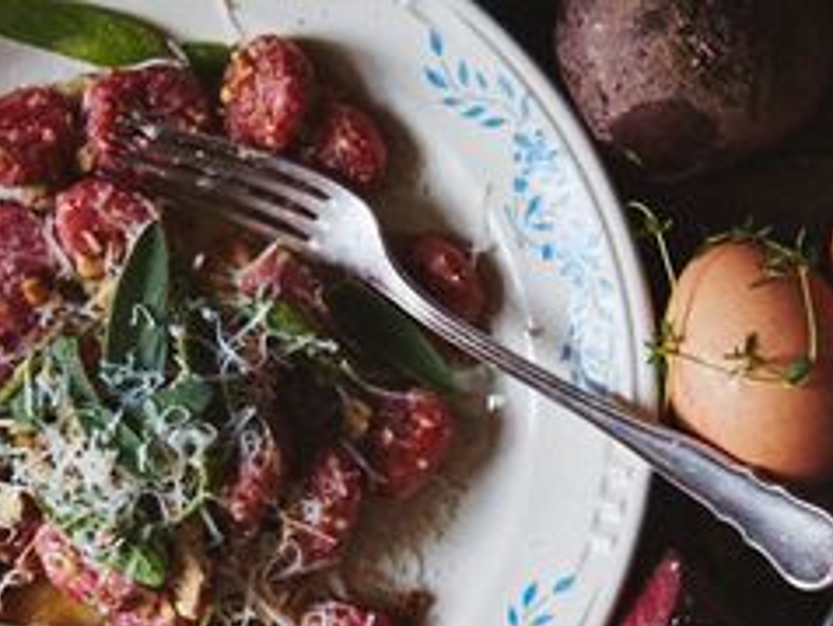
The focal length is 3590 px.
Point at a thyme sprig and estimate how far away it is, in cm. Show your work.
Position in the image: (750, 344)
Endpoints: (638, 204), (810, 375)
Size in the image = √((810 − 638)² + (375 − 204)²) = 243 px
Actual size ≈ 5.5 cm
Distance = focal length × actual size ÷ size in the image = 3590 × 5.5 ÷ 243 = 81.3 cm
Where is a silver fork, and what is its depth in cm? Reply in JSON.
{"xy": [369, 260], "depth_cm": 83.9}
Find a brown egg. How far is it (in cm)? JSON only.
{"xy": [764, 365], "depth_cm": 80.5}
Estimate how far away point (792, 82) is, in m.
0.823
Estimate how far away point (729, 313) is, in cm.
81.1
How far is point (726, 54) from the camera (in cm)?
80.9
